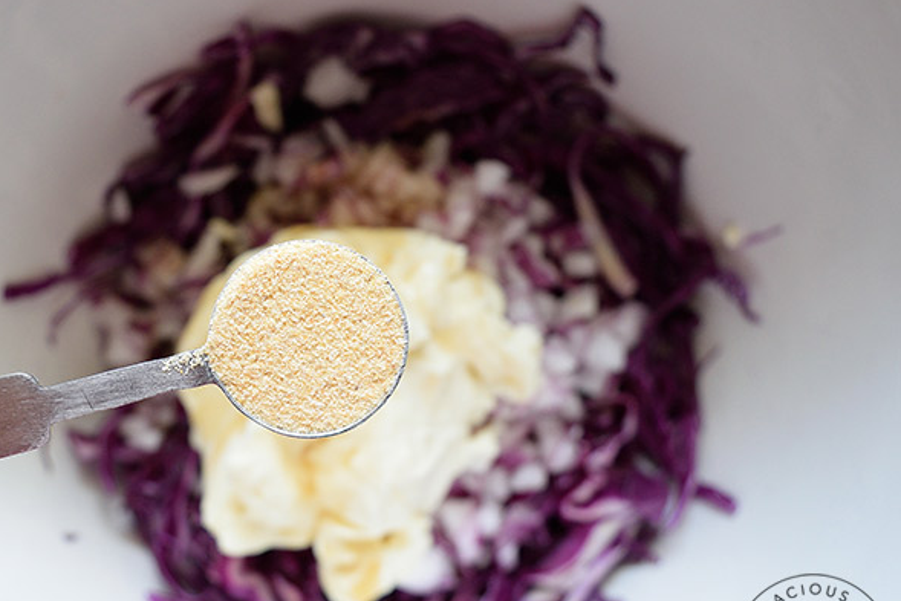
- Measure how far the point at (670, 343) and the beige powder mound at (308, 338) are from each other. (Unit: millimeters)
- 91 millimeters
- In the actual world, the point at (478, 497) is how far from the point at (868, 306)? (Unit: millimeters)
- 79 millimeters
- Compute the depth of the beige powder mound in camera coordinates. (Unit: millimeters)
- 223 millimeters
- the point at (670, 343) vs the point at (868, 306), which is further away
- the point at (670, 343)
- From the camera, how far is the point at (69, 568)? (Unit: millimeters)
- 264 millimeters
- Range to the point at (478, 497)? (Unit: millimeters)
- 282 millimeters
